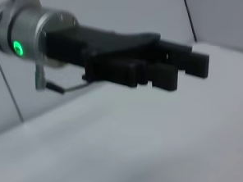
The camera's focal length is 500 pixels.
1. Need the farther of point (200, 12) and point (35, 3) from the camera.
point (200, 12)
2. Not the pixel distance, the real one: how far is point (200, 12) from point (219, 68)?
6.2 inches
3. Could you figure out which of point (122, 109) and point (152, 2) is farther away?
point (152, 2)
4. Judging from the image, how far is point (71, 59) from point (122, 109)?
16.9 inches
